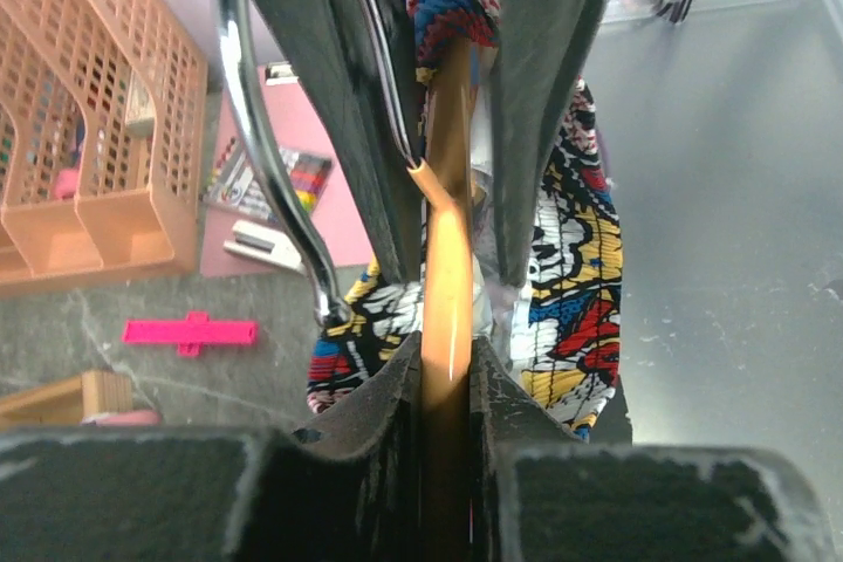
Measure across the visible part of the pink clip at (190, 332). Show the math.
Physical span ≈ 5.0 cm
Edge pixels: (190, 312), (190, 356)
Span in pixels = 356 − 312 = 44 px
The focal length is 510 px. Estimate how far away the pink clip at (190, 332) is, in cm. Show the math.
Distance = focal length × physical span / span in pixels = 510 × 5.0 / 44 = 58.0 cm
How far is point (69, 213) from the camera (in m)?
0.558
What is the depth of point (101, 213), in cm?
55.5
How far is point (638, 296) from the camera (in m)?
0.556
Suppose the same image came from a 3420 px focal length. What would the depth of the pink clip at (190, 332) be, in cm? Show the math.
Distance = focal length × physical span / span in pixels = 3420 × 5.0 / 44 = 388.6 cm
